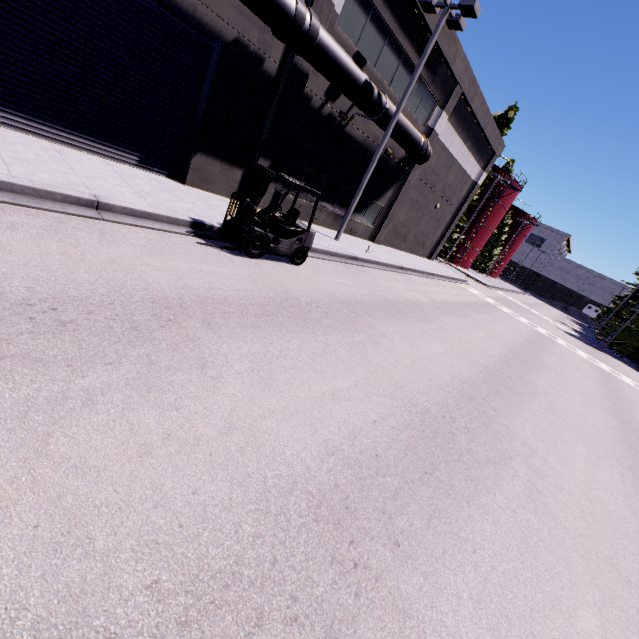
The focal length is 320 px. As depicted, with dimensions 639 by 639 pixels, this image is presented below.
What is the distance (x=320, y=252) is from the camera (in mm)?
12553

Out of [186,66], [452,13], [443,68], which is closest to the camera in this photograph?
[186,66]

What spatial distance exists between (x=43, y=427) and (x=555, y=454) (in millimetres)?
8204

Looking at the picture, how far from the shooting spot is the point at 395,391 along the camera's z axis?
5.77m

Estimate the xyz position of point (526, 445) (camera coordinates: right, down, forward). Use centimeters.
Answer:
(403, 246, 622)

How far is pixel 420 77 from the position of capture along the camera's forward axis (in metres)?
16.4

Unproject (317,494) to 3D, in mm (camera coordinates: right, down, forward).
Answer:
(-18, 1760, 3209)

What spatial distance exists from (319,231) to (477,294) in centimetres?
1612

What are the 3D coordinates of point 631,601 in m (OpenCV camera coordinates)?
(3.76, 3.40, 3.84)

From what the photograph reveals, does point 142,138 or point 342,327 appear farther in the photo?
point 142,138

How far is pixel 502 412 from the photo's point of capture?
710 centimetres

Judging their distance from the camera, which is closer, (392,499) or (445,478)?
(392,499)

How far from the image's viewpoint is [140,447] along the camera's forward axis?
2.83 m

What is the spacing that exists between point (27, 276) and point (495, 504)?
6.81m

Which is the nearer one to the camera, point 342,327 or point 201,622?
point 201,622

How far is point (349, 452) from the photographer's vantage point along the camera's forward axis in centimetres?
392

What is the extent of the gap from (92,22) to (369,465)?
11.9m

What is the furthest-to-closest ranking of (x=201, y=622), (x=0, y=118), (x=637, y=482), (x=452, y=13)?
(x=452, y=13)
(x=0, y=118)
(x=637, y=482)
(x=201, y=622)

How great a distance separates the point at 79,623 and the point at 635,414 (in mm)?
18253

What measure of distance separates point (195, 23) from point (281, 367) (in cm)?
1049

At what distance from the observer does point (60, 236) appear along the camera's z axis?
17.4 feet

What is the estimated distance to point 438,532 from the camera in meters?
3.46

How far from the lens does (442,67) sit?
55.6ft
